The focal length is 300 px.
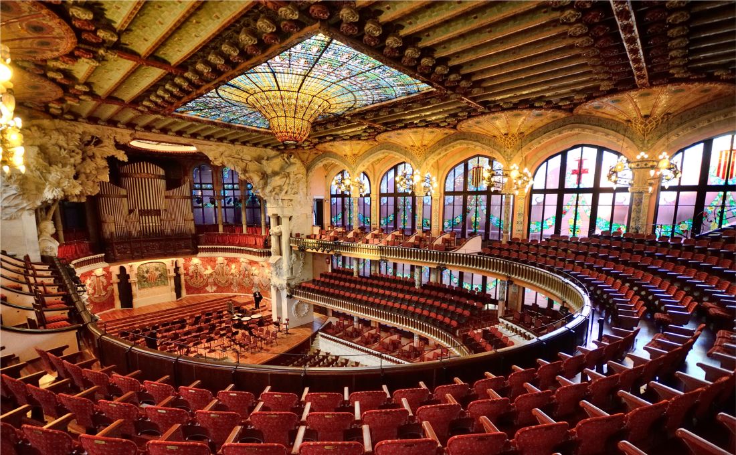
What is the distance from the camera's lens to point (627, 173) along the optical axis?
10.6 meters

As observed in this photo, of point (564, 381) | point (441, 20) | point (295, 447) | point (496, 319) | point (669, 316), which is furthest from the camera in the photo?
point (496, 319)

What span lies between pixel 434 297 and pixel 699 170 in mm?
10025

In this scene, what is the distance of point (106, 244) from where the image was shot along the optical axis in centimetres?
1520

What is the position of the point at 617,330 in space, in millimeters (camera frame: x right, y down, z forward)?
(4297, 1777, 5211)

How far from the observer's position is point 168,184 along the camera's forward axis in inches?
693

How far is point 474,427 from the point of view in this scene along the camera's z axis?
3.18 meters

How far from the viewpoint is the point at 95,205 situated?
1513cm

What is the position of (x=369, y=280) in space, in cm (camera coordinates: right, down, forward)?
(9, 280, 1595)

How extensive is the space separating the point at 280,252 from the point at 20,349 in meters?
12.6

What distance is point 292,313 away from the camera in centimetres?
1731

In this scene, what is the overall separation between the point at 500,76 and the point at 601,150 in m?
7.55

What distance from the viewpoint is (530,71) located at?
7.01 meters

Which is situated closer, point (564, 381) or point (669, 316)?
point (564, 381)

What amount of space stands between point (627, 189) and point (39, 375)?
54.4 feet

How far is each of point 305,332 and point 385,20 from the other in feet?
48.6

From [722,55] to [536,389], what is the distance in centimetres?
764

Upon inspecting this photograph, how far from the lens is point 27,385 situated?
3660mm

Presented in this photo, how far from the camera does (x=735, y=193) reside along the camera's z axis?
31.2 feet

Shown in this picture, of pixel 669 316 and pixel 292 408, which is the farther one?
pixel 669 316

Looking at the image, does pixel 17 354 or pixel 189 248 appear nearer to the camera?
pixel 17 354

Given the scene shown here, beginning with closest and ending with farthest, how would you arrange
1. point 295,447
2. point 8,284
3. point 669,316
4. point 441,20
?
point 295,447
point 441,20
point 669,316
point 8,284

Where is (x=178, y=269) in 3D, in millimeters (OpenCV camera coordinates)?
(-11100, 2447, 17734)
